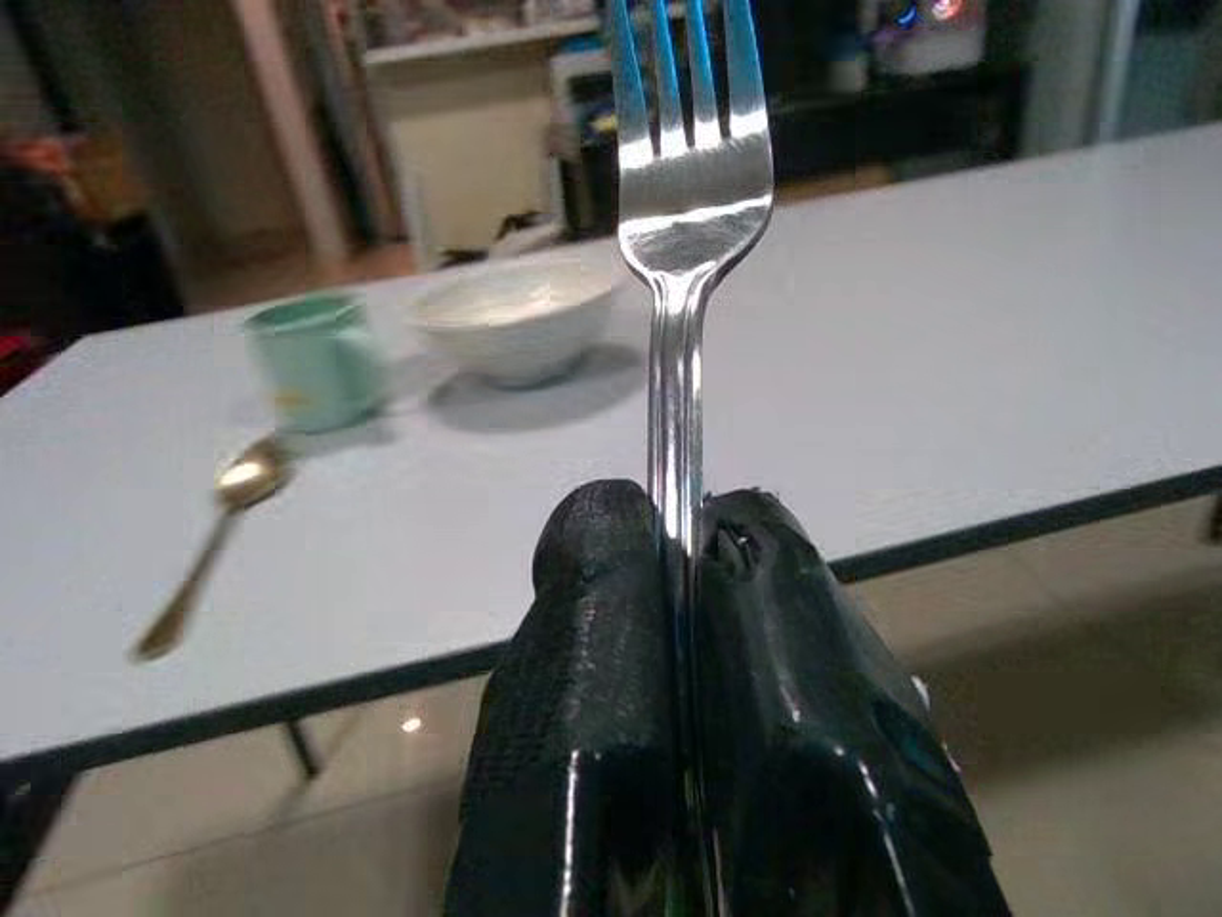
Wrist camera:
(1) If the photo were mistakenly rotated 180 degrees and then flipped top-to-bottom, which side of centre would the cup be on, right or left?
1. right
2. left
Solution: 1.
(2) If I flick the cup sideways toward whichever left-or-right border of the image is closest, does it go left or right?
1. right
2. left
Solution: 2.
